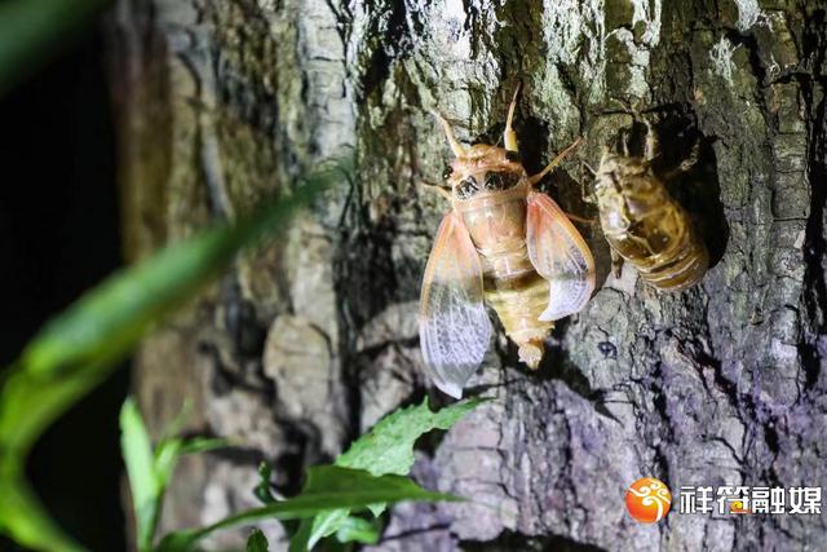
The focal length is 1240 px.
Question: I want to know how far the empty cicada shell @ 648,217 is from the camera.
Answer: About 24.2 centimetres.

